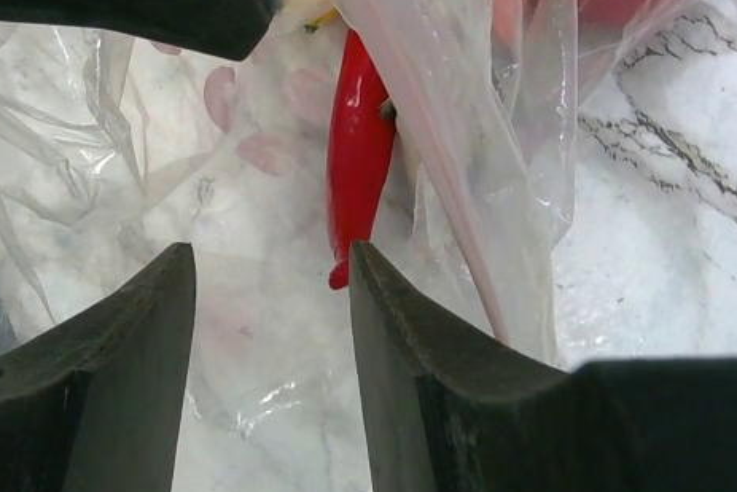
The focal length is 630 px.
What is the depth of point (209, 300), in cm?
29.3
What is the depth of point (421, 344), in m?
0.085
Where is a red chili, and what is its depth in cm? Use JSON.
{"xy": [360, 150], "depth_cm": 24.6}
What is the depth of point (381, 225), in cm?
27.9
